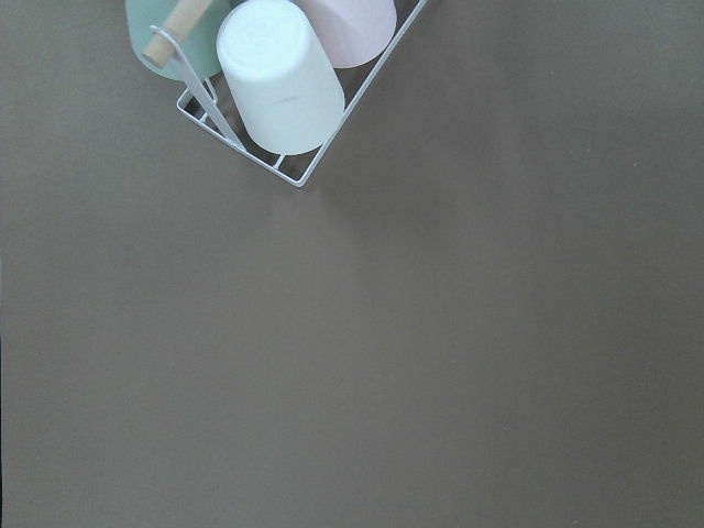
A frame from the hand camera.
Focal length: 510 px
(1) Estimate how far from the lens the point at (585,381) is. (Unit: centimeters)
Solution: About 42.6 centimeters from the camera.
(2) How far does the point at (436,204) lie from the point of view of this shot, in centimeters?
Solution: 44.7 centimeters.
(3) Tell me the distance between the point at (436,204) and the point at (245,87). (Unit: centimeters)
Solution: approx 20.4 centimeters
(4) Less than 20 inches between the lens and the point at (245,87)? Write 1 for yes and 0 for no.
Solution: 1
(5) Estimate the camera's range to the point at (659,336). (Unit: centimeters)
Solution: I'd estimate 42.8 centimeters.
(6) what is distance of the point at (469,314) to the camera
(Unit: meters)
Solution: Depth: 0.435 meters.
